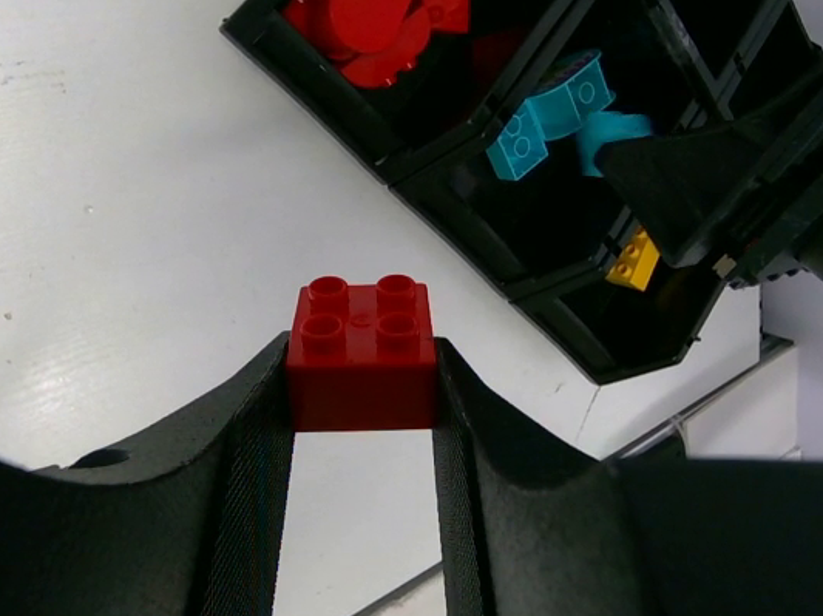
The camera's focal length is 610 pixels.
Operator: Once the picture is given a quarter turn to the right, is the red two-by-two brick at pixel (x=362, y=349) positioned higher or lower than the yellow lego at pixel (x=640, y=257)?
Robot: higher
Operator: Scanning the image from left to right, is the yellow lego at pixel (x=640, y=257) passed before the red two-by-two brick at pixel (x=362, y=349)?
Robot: no
